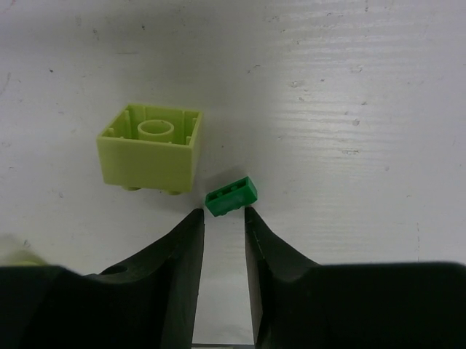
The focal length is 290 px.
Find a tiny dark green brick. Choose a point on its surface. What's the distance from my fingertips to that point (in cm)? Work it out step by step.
Where the fingertips would meet: pixel (224, 213), depth: about 14.9 cm
Tiny dark green brick: pixel (238, 194), depth: about 13.7 cm
Forward = object depth - fingertip depth = 13.7 - 14.9 = -1.2 cm
Right of the fingertips: about 0.7 cm
Down from the fingertips: about -1.1 cm
Straight-line distance = sqrt(forward^2 + right^2 + down^2) = sqrt((-1.2)^2 + 0.7^2 + (-1.1)^2) = 1.8 cm
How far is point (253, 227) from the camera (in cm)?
11.1
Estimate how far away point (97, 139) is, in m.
0.093
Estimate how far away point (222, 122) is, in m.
0.121
